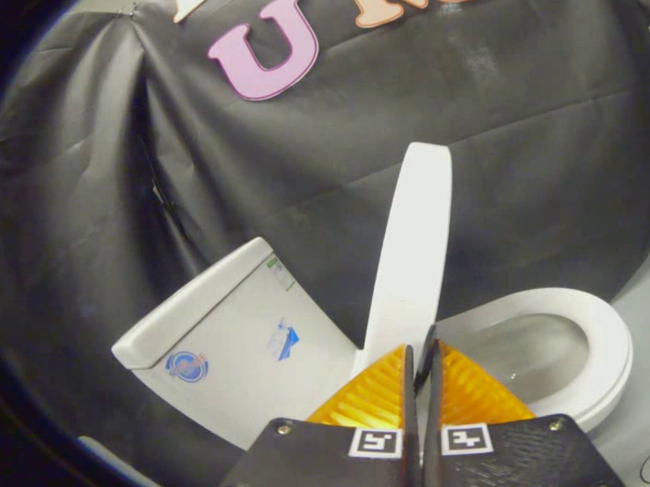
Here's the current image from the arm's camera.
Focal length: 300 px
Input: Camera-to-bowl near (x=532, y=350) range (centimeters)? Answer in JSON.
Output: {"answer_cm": 36.0}
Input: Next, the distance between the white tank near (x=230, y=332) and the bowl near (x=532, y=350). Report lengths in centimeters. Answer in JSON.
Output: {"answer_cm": 44.3}
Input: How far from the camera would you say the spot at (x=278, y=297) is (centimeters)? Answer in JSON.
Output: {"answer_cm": 48.3}
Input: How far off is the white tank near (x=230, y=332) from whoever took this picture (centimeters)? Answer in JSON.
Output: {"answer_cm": 36.0}
